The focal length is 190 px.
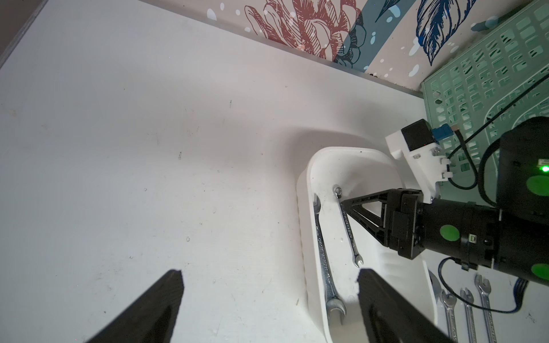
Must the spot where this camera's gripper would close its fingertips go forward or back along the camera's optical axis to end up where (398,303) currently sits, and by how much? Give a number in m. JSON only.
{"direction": "back", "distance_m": 0.026}

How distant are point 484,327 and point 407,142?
37.4 centimetres

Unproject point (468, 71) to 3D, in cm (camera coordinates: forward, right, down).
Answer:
(40.2, 41.4, -19.0)

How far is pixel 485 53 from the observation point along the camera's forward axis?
38.0cm

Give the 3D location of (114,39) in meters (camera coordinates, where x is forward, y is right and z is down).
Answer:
(0.316, -0.259, -0.199)

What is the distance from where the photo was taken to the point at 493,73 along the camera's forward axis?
0.361 m

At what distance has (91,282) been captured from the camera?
8.61 inches

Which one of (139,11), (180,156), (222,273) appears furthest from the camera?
(139,11)

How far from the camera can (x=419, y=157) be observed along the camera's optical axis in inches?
8.94

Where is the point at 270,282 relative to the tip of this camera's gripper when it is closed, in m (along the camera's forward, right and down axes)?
(0.173, -0.001, 0.099)

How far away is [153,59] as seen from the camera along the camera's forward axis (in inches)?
12.73

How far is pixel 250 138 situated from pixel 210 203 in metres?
0.119

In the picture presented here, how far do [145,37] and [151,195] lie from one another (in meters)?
0.262

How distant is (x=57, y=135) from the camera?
0.253 meters

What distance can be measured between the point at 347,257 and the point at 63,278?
1.198 feet

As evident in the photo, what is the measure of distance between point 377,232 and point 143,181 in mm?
312

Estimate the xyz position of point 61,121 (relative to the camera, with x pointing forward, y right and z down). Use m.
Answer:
(0.259, -0.285, -0.058)

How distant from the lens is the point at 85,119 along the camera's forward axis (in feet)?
0.878

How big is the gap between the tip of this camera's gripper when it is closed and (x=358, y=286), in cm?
4.4

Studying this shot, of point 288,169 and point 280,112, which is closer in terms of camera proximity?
point 288,169

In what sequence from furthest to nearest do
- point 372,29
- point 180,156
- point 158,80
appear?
point 372,29 → point 158,80 → point 180,156

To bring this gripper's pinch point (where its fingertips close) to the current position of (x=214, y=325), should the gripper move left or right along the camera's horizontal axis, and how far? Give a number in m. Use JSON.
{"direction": "left", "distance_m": 0.071}

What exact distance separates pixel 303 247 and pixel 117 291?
23.5 centimetres

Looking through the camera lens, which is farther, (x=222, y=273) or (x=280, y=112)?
(x=280, y=112)

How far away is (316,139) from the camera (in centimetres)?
36.1

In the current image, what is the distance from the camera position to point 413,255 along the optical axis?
0.674 ft

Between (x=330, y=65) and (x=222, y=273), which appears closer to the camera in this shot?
(x=222, y=273)
